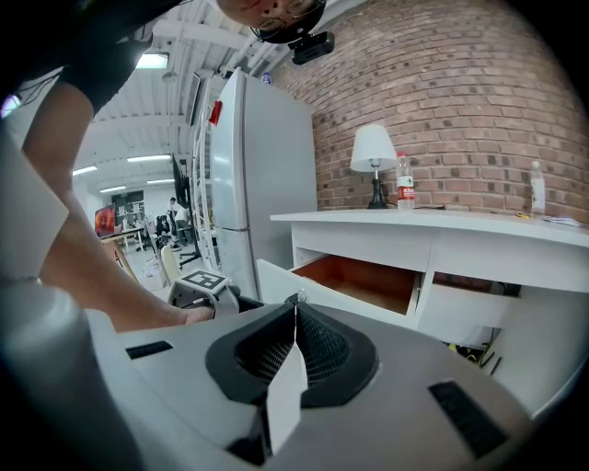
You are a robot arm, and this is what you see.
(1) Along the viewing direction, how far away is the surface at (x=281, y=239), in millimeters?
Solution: Roughly 722 mm from the viewpoint.
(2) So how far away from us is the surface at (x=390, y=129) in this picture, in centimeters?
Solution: That's 53.3 cm.
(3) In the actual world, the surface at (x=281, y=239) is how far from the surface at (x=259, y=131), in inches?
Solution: Close to 21.6 in.
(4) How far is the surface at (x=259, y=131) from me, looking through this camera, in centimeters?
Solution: I'd say 56.5 cm.
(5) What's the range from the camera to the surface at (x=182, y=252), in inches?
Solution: I'd say 105.7 in.
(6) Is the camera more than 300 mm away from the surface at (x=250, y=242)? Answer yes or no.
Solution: Yes
